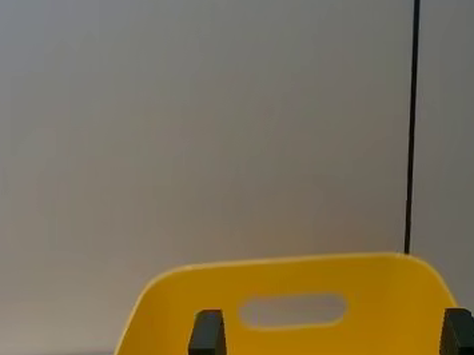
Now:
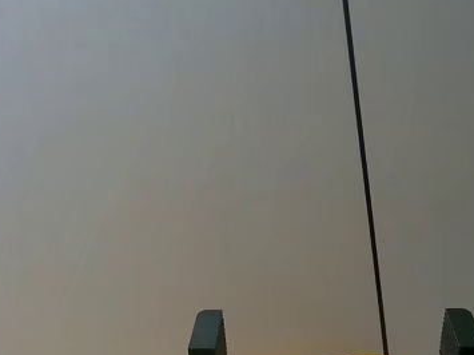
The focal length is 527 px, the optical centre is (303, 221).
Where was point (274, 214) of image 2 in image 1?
[300, 80]
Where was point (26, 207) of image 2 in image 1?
[1, 45]
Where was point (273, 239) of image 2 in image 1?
[295, 111]
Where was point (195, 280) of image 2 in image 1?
[201, 153]
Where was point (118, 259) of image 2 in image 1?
[112, 120]
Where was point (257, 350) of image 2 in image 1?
[264, 238]
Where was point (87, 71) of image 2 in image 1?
out of view
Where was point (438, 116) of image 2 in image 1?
out of view
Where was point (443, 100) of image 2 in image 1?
out of view
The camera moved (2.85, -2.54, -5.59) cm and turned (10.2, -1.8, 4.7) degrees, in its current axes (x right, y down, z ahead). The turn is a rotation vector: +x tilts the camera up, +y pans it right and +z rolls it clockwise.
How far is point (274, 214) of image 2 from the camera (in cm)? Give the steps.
In image 1: (300, 80)
Lens distortion: small
Without the rotation = (300, 80) rotated by (-10.2, 1.8, -4.7) degrees = (309, 177)
Shift in y = 177 - 214 = -37 px
Pixels from centre = 177 - 221 = -44 px
Depth = (focal length × move down - pixels from centre × move ahead) / shift = (527 × (-2.54) - (-44) × (-5.59)) / (-37) = (-1338.58 - 245.96) / (-37) = -1584.54 / (-37) = 42.8 cm
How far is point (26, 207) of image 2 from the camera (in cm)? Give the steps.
In image 1: (1, 45)
Lens distortion: small
Without the rotation = (1, 45) rotated by (-10.2, 1.8, -4.7) degrees = (24, 169)
Shift in y = 169 - 207 = -38 px
Pixels from centre = 169 - 221 = -52 px
Depth = (focal length × move down - pixels from centre × move ahead) / shift = (527 × (-2.54) - (-52) × (-5.59)) / (-38) = (-1338.58 - 290.68) / (-38) = -1629.26 / (-38) = 42.9 cm
